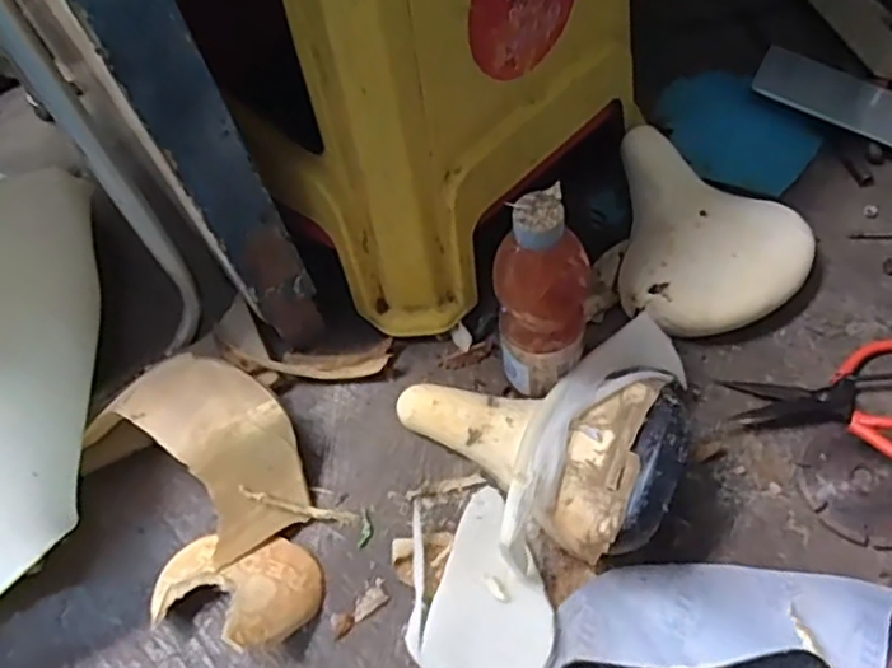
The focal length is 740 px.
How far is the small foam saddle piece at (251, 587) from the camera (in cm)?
54.9
